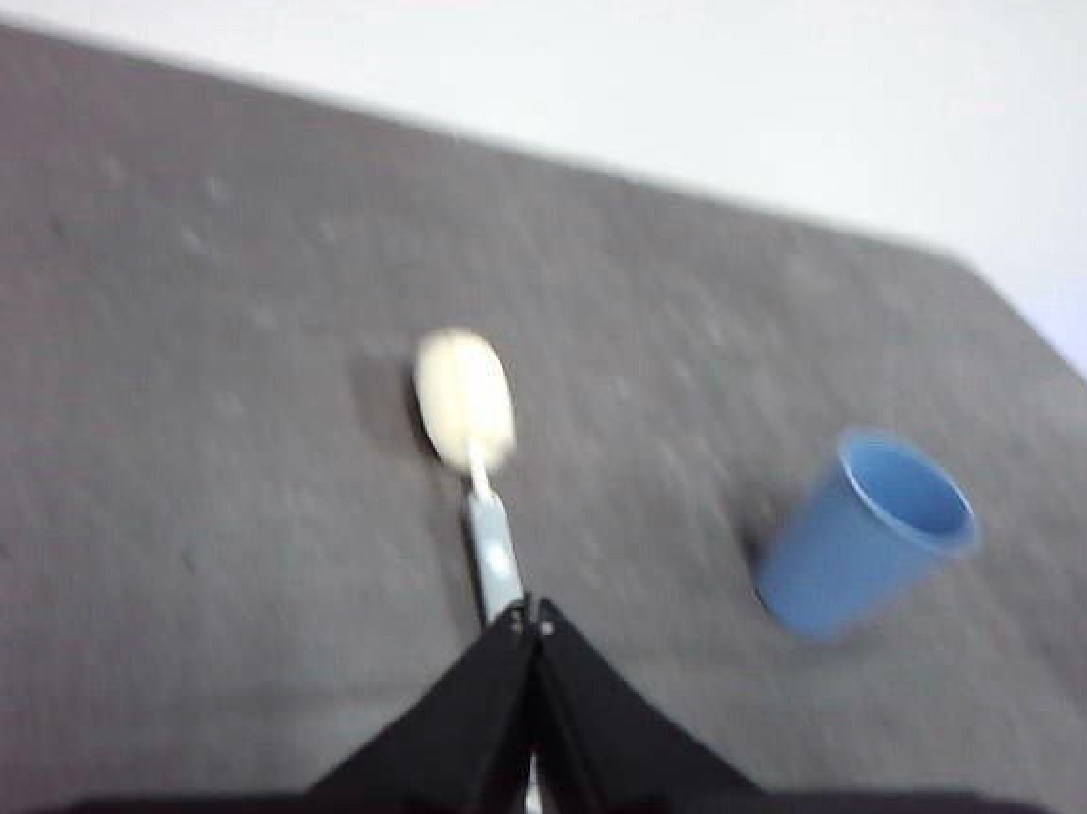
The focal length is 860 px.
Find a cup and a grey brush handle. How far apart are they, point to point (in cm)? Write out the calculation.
Cup: pixel (883, 517), depth ≈ 44.2 cm
Grey brush handle: pixel (492, 576), depth ≈ 43.0 cm
Gap in the image plane ≈ 20.1 cm
Depth gap = 44.2 - 43.0 = 1.2 cm
Total distance = √(gap in the image plane² + depth gap²) = √(20.1² + 1.2²) = 20.1 cm
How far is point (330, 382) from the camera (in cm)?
51.4
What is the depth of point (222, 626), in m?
0.376
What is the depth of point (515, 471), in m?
0.523
